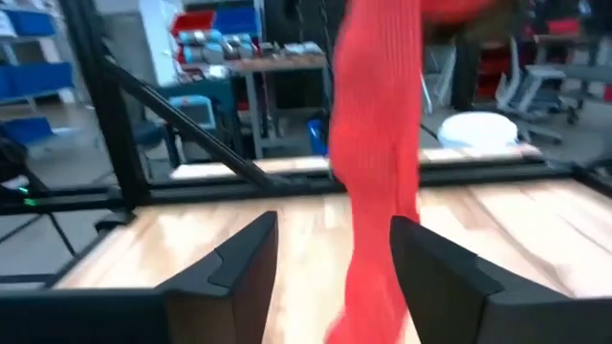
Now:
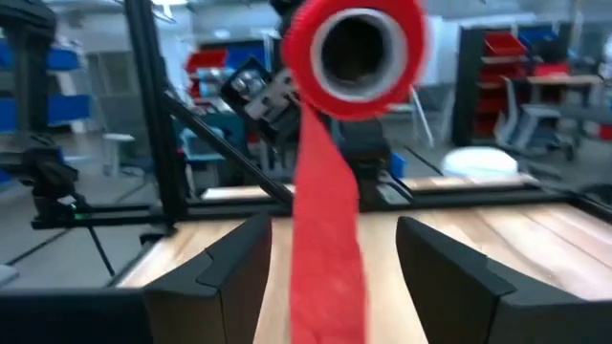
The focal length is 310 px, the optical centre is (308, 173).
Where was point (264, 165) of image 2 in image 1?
[255, 135]
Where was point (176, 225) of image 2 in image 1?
[135, 211]
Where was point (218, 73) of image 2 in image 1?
[203, 36]
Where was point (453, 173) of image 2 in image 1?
[451, 141]
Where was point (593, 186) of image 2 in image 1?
[600, 159]
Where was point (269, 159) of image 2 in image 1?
[261, 127]
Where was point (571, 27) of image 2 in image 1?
out of view
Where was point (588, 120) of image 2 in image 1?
[593, 81]
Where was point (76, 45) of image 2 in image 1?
[50, 7]
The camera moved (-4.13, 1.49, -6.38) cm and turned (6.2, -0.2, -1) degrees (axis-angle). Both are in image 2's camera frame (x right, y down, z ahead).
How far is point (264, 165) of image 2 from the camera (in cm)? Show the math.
Same point in image 1: (255, 135)
Lens distortion: small
Corrected for the turn = (255, 135) rotated by (-6.2, 0.2, 1) degrees = (257, 168)
Parallax in x = 257 - 264 = -7 px, too small to triangulate
Depth ≈ 246.1 cm
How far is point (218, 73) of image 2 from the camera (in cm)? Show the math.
Same point in image 1: (203, 36)
Lens distortion: small
Corrected for the turn = (203, 36) rotated by (-6.2, 0.2, 1) degrees = (210, 73)
Parallax in x = 210 - 218 = -8 px, too small to triangulate
Depth ≈ 224.6 cm
